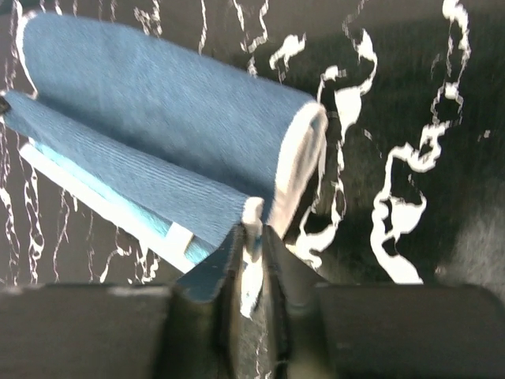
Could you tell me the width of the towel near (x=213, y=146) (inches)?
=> 3.8 inches
